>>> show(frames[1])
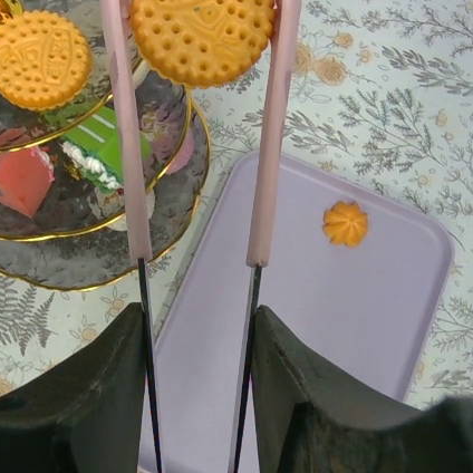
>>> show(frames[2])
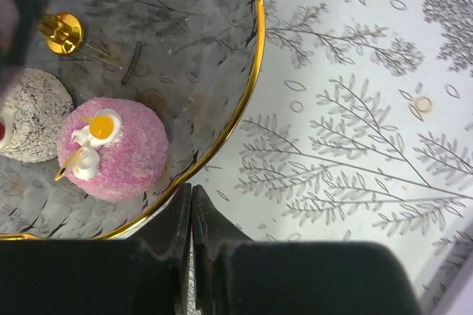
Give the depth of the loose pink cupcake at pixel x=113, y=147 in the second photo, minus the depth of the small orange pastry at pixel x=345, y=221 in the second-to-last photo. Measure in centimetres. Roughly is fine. -31 centimetres
